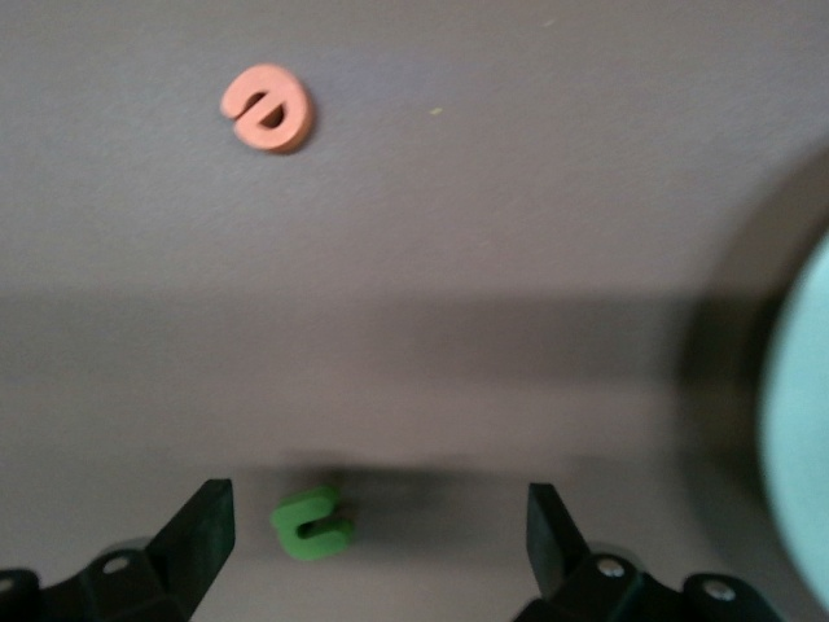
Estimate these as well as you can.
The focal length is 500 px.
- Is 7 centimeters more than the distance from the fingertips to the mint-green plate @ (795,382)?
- no
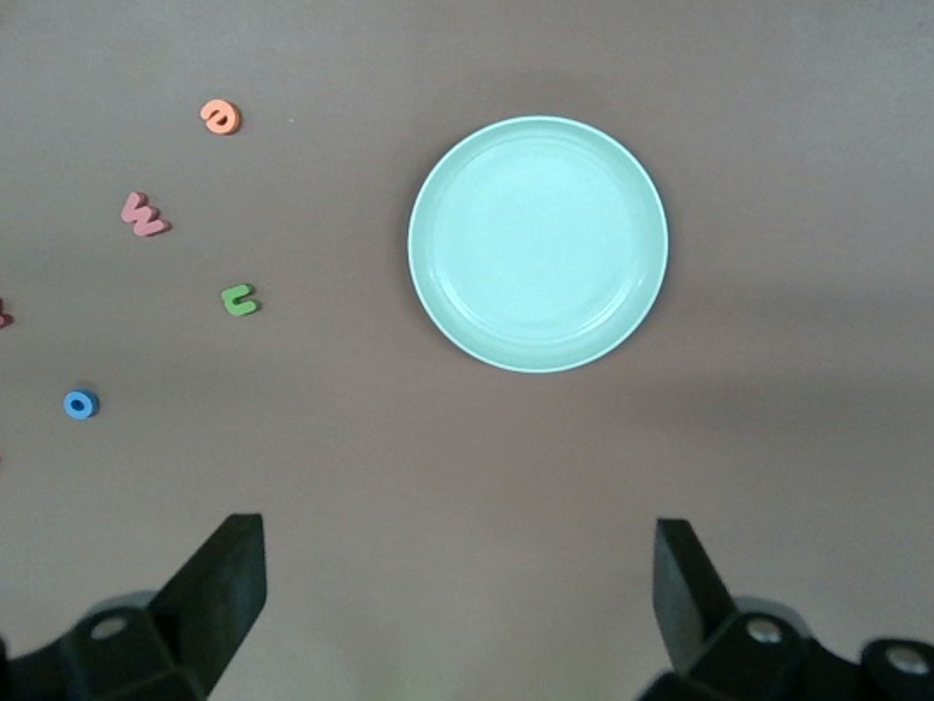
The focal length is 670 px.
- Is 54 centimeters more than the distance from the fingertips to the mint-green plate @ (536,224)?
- yes
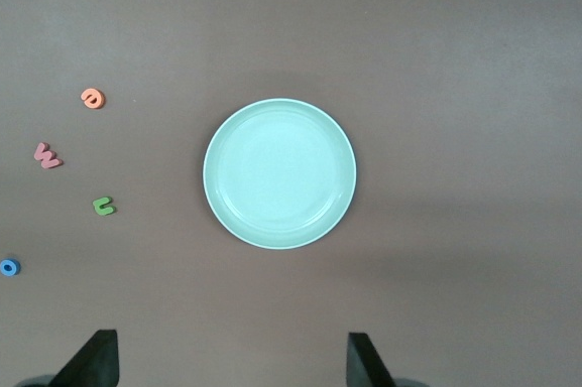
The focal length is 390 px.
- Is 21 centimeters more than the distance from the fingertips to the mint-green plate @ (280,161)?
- no
